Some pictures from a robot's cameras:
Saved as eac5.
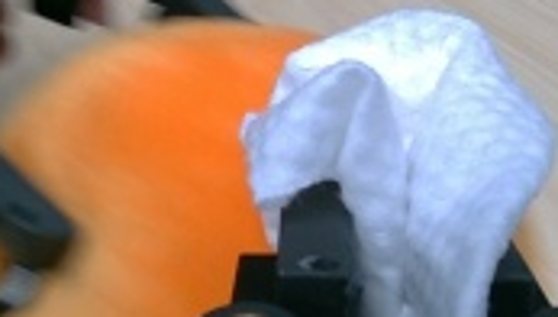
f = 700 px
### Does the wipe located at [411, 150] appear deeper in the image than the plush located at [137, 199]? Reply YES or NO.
NO.

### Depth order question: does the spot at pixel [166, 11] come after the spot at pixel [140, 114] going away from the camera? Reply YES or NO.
YES.

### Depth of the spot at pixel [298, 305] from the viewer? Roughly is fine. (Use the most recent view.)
About 74 millimetres.

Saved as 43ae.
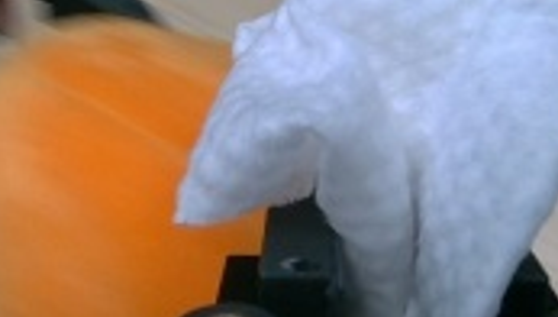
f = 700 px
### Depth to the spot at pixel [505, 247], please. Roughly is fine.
The depth is 75 millimetres.

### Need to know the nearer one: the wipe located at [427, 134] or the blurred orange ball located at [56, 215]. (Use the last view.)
The wipe is nearer.

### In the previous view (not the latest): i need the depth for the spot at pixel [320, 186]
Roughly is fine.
That's 92 millimetres.

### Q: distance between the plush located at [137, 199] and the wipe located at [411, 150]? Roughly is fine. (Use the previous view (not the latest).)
It comes to 53 millimetres.

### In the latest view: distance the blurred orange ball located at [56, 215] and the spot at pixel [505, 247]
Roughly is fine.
About 64 millimetres.

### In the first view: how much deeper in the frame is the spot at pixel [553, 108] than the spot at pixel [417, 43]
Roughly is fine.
The spot at pixel [553, 108] sits 191 millimetres further back.

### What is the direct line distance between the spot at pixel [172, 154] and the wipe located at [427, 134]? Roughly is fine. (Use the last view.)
It comes to 44 millimetres.

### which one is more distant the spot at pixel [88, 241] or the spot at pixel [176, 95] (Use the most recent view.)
The more distant is the spot at pixel [176, 95].

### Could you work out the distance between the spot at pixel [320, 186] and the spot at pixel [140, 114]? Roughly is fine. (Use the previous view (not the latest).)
My estimate is 53 millimetres.

